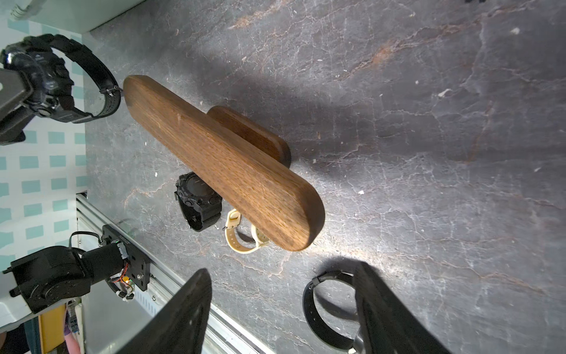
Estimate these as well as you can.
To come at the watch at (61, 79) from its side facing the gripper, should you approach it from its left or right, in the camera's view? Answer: right
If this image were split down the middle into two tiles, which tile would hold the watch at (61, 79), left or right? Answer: left
